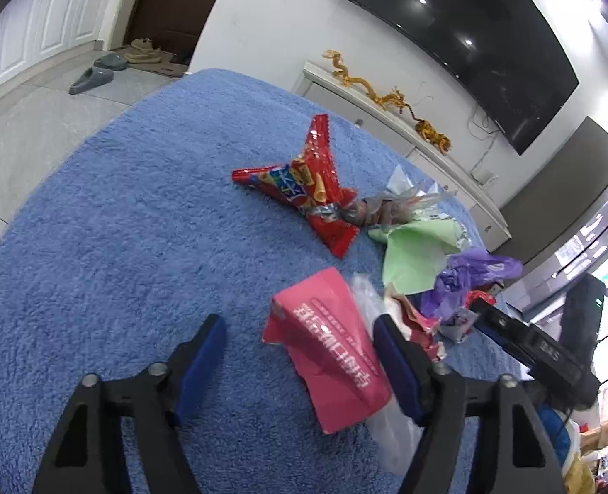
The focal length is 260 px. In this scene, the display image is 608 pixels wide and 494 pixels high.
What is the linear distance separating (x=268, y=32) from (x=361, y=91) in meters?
0.56

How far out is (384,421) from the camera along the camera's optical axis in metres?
0.12

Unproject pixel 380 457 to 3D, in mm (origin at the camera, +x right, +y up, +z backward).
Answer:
(47, -127, -109)

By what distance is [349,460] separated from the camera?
0.337 feet

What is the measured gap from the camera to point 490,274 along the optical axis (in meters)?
0.17

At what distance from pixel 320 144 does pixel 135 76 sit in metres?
1.61

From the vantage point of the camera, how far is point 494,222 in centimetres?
140.4

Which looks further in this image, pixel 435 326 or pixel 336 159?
pixel 336 159

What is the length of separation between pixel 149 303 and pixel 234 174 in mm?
114

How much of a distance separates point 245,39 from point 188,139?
123.7 cm

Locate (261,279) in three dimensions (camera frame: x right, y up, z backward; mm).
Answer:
(-25, -19, -148)

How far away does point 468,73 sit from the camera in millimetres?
912

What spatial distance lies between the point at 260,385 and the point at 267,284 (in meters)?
0.06

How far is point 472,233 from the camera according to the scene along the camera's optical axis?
41.1 cm

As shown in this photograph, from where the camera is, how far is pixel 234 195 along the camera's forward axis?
0.18 meters

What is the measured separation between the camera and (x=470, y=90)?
98.8cm

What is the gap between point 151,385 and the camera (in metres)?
0.06

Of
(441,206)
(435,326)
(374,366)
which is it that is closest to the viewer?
(374,366)

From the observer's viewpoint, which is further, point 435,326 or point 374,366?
point 435,326

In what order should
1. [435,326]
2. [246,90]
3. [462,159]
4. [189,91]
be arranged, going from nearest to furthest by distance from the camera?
1. [435,326]
2. [189,91]
3. [246,90]
4. [462,159]

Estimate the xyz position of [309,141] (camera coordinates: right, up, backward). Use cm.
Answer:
(0.4, 6.8, -15.5)

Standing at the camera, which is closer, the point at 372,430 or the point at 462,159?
the point at 372,430

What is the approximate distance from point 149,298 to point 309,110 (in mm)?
340
